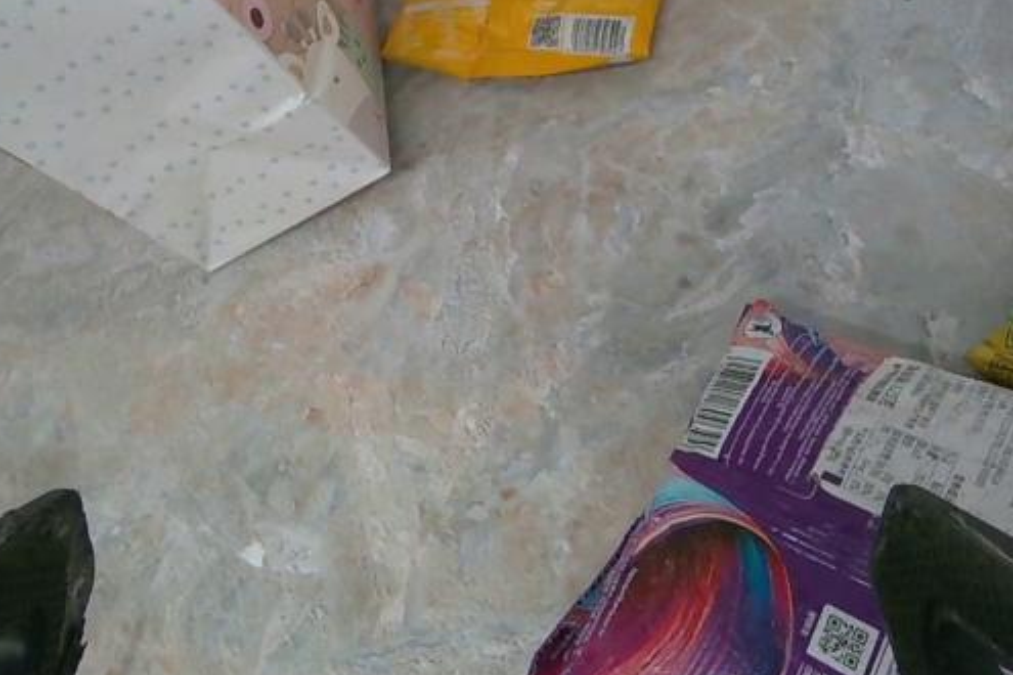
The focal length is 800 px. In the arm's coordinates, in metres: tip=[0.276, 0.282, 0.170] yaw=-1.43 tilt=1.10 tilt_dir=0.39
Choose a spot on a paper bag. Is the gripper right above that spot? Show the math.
Paper bag: at (168, 50)
Where the gripper would land: (716, 652)
Gap right in the image: about -0.141 m
Gap up in the image: about 0.187 m
Image right, in the arm's axes = (cos(yaw), sin(yaw)) = (cos(-1.43), sin(-1.43)) = (0.140, -0.990)
Image up, in the arm's axes = (-sin(yaw), cos(yaw)) = (0.990, 0.140)
Move = gap right * image right + gap up * image up = -0.141 * (0.140, -0.990) + 0.187 * (0.990, 0.140) = (0.165, 0.166) m
Goal = tip + move = (0.276, 0.282) + (0.165, 0.166) = (0.441, 0.448) m
Length of the move = sqrt(0.165^2 + 0.166^2) = 0.234 m
Lined up (within 0.02 m)? 0.234 >= 0.02, so no
